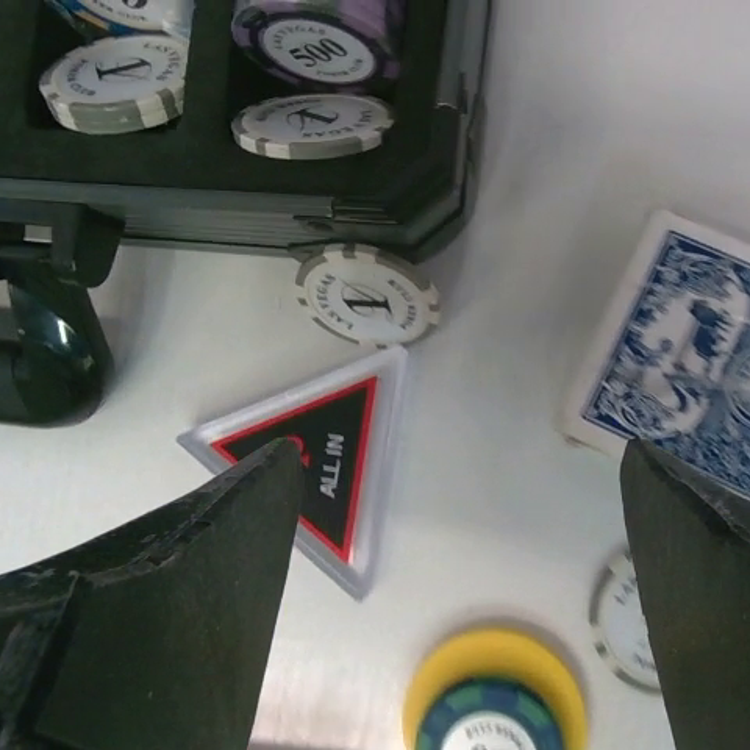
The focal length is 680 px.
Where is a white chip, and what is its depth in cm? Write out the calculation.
Position in the image: (313, 125)
Opposite edges: (233, 126), (391, 126)
Apparent size = 391 - 233 = 158 px
Real size ≈ 3.7 cm
Depth = focal length · real size / apparent size = 680 · 3.7 / 158 = 15.9 cm
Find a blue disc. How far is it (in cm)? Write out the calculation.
Position in the image: (488, 714)
Opposite edges: (427, 714), (550, 714)
Apparent size = 550 - 427 = 123 px
Real size ≈ 3.2 cm
Depth = focal length · real size / apparent size = 680 · 3.2 / 123 = 17.7 cm
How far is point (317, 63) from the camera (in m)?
0.16
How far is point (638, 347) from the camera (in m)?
0.17
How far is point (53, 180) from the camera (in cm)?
16.0
